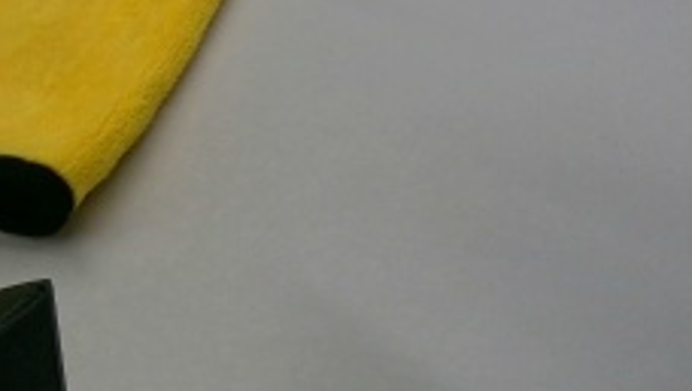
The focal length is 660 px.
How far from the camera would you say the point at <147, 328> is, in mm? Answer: 179 mm.
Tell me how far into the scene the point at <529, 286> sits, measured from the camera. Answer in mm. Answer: 171 mm.
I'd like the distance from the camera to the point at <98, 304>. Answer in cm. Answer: 18.7 cm.
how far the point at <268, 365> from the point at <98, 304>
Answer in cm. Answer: 5.8 cm.
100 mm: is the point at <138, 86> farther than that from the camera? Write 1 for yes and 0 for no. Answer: 1
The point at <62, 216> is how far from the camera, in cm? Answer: 20.2 cm.
